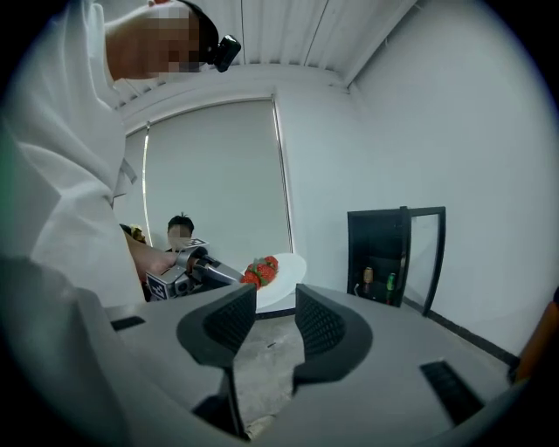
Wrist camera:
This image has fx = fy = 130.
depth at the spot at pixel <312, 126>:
120.8 centimeters
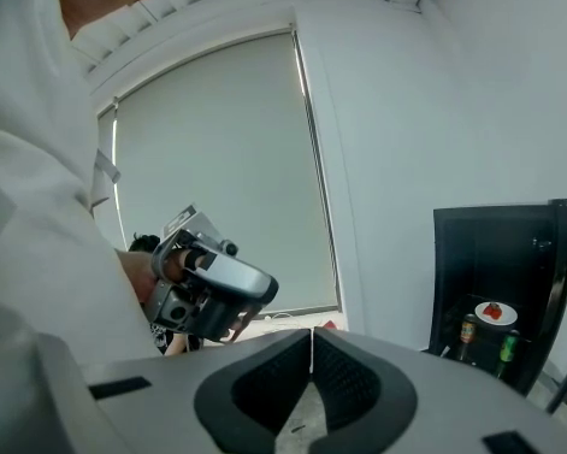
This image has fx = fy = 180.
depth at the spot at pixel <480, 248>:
42.1 centimeters
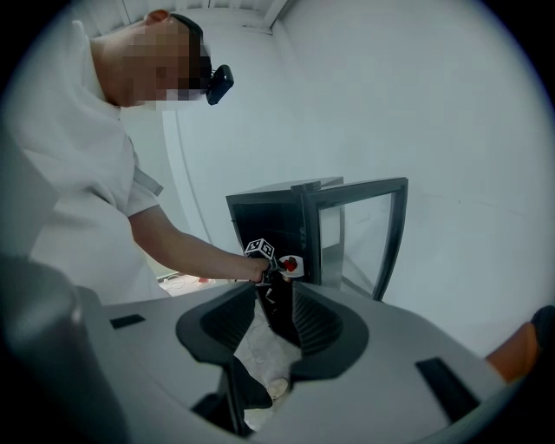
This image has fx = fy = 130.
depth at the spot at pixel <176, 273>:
106.2 centimeters
